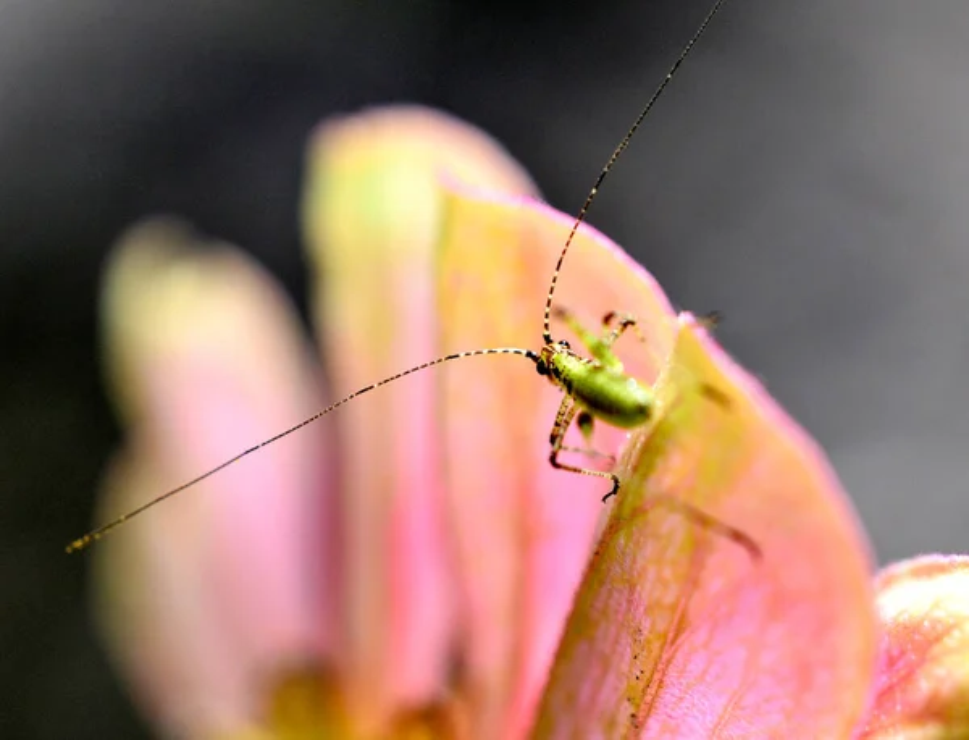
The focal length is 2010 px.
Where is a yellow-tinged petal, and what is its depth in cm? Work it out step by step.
Position in the image: (396, 422)
Edge pixels: (381, 723), (391, 112)
Size in pixels = √((391 − 381)² + (723 − 112)²) = 611 px
Actual size ≈ 2.5 cm
Depth = focal length × actual size ÷ size in pixels = 2010 × 2.5 ÷ 611 = 8.2 cm
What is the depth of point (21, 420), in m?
0.104
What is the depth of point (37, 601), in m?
0.105
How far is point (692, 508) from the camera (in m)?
0.058
